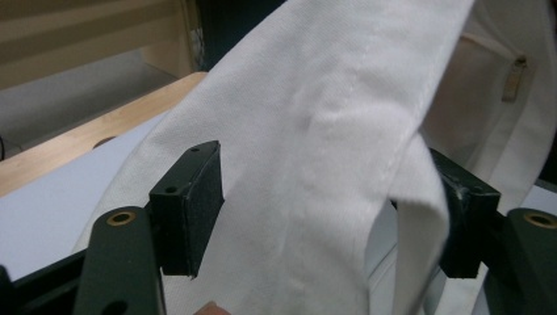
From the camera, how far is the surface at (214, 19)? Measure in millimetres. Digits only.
1355
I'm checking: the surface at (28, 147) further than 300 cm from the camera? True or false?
False.
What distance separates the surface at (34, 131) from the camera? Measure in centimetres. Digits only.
154.2
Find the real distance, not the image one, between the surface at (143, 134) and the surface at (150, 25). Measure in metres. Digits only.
1.437
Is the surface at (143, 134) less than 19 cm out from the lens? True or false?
False.
